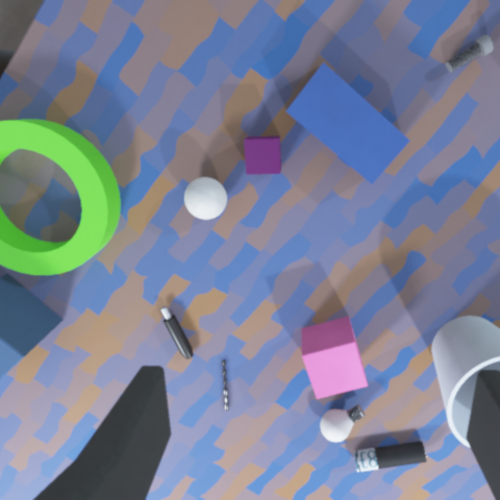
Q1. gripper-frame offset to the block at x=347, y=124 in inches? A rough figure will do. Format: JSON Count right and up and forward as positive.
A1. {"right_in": 1, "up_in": 2, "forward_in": 9}

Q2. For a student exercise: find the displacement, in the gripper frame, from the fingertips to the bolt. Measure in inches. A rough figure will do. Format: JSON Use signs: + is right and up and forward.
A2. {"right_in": 4, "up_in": 3, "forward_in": 10}

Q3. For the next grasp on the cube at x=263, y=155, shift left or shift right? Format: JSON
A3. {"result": "left"}

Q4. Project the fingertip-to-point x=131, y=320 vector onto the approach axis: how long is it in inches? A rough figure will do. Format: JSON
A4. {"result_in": 10}

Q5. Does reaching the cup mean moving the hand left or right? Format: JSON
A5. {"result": "right"}

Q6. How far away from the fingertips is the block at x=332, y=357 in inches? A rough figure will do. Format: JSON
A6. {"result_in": 10}

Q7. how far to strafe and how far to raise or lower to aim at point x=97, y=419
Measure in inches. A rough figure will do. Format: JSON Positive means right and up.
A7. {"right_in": -8, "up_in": -9}

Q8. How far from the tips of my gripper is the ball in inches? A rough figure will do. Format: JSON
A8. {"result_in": 9}

